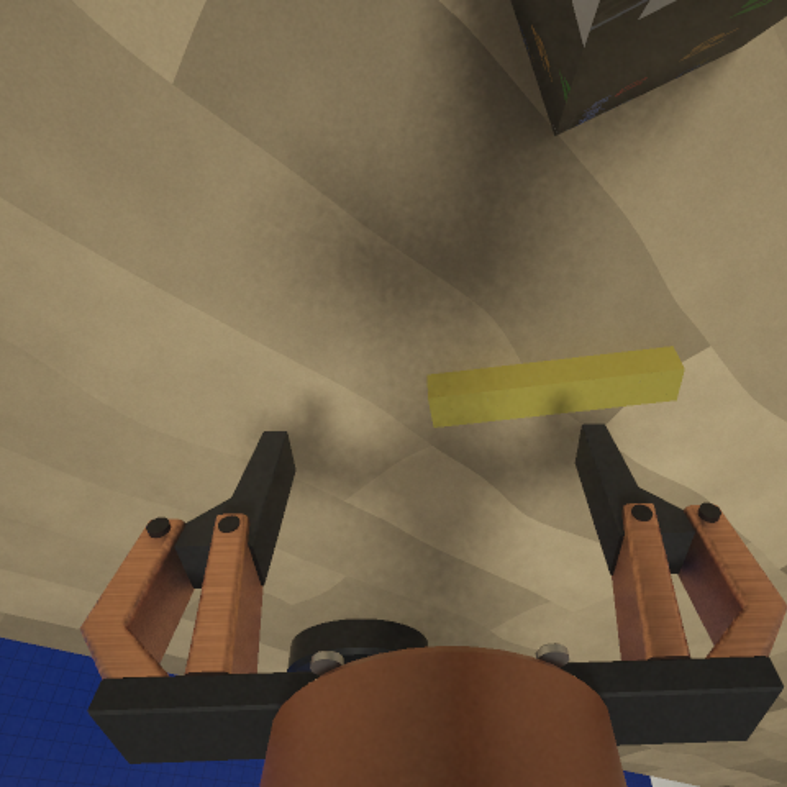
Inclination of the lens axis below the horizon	45 deg
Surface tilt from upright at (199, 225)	90 deg
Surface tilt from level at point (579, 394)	0 deg
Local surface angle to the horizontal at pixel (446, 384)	90 deg
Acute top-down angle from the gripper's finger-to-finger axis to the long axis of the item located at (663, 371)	6 deg
